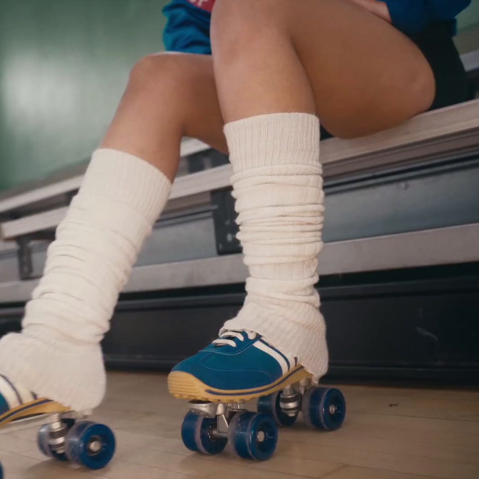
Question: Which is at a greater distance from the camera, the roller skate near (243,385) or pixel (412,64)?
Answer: pixel (412,64)

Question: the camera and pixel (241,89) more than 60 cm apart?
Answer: yep

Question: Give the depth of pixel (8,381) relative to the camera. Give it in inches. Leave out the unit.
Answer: 47.5

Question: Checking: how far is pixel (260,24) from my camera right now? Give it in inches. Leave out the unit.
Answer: 49.5

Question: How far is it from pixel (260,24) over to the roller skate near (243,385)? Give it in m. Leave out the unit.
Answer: 0.490

